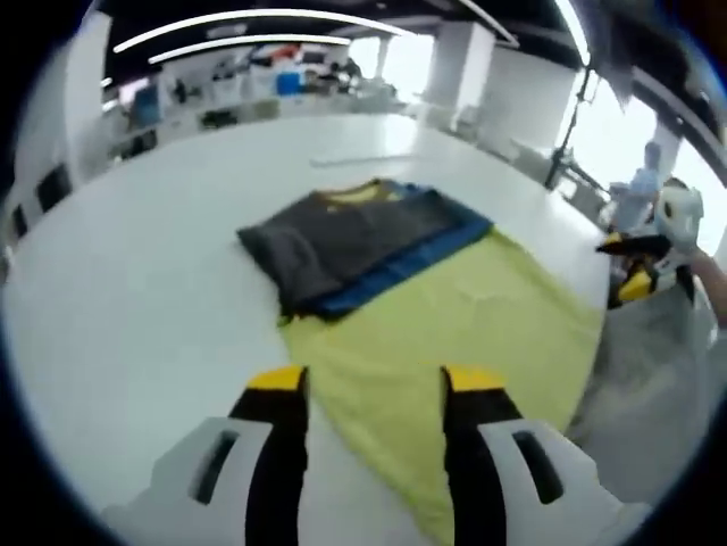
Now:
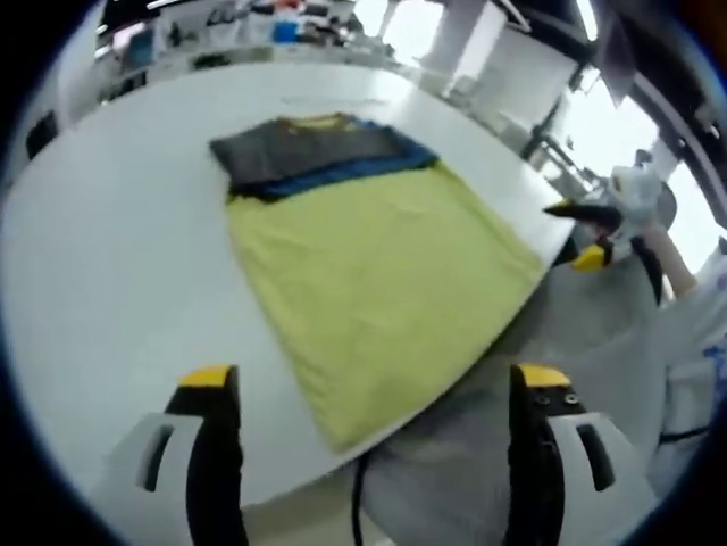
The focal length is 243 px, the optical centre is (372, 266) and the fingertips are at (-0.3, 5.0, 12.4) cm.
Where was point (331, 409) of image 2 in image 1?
[444, 528]
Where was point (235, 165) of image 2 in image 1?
[282, 271]
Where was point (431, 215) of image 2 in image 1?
[502, 298]
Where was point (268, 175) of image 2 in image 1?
[326, 284]
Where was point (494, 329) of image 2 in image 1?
[573, 407]
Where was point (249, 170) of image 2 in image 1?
[301, 277]
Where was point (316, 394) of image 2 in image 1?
[431, 522]
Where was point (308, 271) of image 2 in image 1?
[397, 403]
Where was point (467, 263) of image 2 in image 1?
[544, 347]
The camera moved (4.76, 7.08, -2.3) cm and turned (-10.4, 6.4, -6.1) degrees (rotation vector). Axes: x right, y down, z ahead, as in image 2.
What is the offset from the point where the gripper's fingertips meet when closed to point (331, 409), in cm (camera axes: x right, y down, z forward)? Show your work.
Match in image 1: (444, 528)
Lens distortion: too large to triangulate
Estimated depth ≈ 14.2 cm
Right of the camera ≈ -2.8 cm
Down from the camera ≈ 9.6 cm
From the fingertips = (right, down, depth) − fingertips = (-2.8, 9.6, 14.2) − (-0.3, 5.0, 12.4) = (-2.5, 4.6, 1.8) cm
Would closing now pinch that exact spot? no
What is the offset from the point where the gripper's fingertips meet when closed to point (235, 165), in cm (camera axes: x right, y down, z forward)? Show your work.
Match in image 1: (282, 271)
Lens distortion: too large to triangulate
Estimated depth ≈ 22.8 cm
Right of the camera ≈ -15.7 cm
Down from the camera ≈ -11.6 cm
From the fingertips = (right, down, depth) − fingertips = (-15.7, -11.6, 22.8) − (-0.3, 5.0, 12.4) = (-15.4, -16.6, 10.4) cm
Would closing now pinch that exact spot? no
